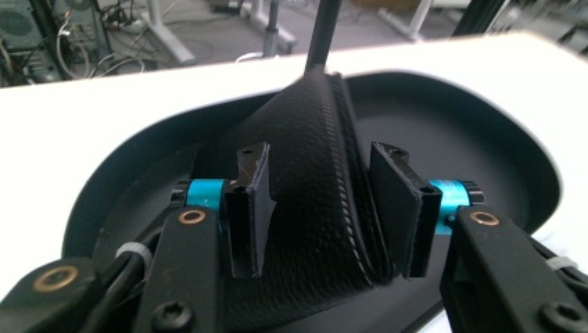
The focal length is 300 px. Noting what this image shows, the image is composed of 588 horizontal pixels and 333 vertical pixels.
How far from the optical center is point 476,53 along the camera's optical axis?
40.4 centimetres

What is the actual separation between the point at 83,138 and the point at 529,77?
0.478 meters

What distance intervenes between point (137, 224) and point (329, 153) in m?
0.111

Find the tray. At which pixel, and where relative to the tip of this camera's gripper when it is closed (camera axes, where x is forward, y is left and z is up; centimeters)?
(487, 139), offset (13.1, -14.9, 3.0)

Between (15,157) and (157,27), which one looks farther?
(157,27)

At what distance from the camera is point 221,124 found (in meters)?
0.192

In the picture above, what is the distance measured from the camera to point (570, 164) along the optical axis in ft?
0.860

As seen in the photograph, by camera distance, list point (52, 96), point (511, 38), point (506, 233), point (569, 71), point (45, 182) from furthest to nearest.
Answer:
point (511, 38), point (569, 71), point (52, 96), point (45, 182), point (506, 233)

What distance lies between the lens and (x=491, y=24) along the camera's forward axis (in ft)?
3.809

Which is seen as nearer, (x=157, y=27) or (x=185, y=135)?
(x=185, y=135)

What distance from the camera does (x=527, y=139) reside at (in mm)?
224

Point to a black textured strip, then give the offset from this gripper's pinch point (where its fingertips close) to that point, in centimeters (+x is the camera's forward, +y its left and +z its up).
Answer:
[312, 182], offset (-1.3, 0.3, 0.2)

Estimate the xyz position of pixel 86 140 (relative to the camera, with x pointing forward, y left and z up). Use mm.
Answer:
(189, 131, 16)

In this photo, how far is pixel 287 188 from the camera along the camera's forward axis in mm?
107

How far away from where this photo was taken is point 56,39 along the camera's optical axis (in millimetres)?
1092

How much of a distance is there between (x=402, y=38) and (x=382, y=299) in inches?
87.58

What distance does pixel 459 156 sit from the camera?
239mm

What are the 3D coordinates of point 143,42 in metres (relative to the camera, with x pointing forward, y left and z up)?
(1.463, 0.737, 0.608)

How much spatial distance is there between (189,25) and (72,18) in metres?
0.620
